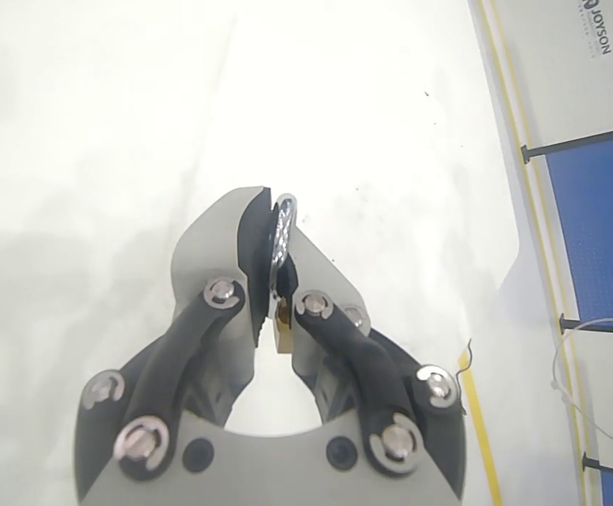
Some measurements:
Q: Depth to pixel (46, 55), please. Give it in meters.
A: About 0.144 meters from the camera.
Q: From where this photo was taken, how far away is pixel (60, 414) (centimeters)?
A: I'd estimate 15.4 centimeters.
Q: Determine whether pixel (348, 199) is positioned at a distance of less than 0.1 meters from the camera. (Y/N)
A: N
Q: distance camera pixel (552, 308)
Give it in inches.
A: Looks like 120.8 inches.
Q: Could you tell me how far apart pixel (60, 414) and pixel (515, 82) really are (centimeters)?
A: Just about 323.2 centimeters.
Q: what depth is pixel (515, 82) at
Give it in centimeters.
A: Around 253.9 centimeters.
